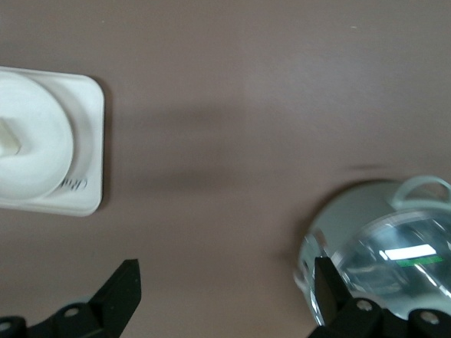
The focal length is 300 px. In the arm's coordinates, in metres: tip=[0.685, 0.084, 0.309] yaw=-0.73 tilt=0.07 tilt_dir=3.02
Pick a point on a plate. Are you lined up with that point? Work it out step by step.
Plate: pixel (42, 150)
Going straight down, the gripper lands at: (250, 162)
Error right in the image ≈ -0.331 m
Error up in the image ≈ 0.022 m
Image right, in the arm's axes = (cos(yaw), sin(yaw)) = (cos(-0.73), sin(-0.73)) = (0.745, -0.667)
Image up, in the arm's axes = (-sin(yaw), cos(yaw)) = (0.667, 0.745)
Move = error right × image right + error up × image up = -0.331 × (0.745, -0.667) + 0.022 × (0.667, 0.745) = (-0.232, 0.237) m
Goal = tip + move = (0.685, 0.084) + (-0.232, 0.237) = (0.453, 0.321) m
Length of the move = √((-0.232)² + 0.237²) = 0.332 m
Lined up (within 0.02 m)? 0.332 ≥ 0.02, so no
